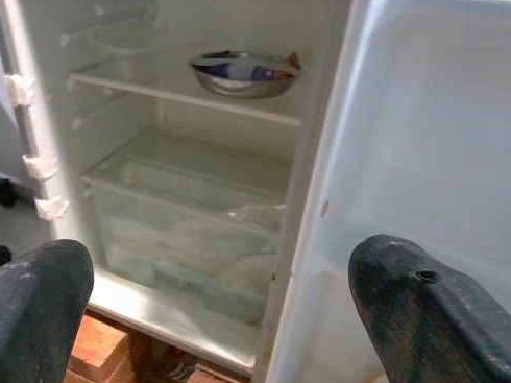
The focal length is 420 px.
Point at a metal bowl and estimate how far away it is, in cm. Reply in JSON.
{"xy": [242, 73], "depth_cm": 57.0}
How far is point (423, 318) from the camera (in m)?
0.072
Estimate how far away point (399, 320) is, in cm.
8.0
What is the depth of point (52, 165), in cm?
67.5
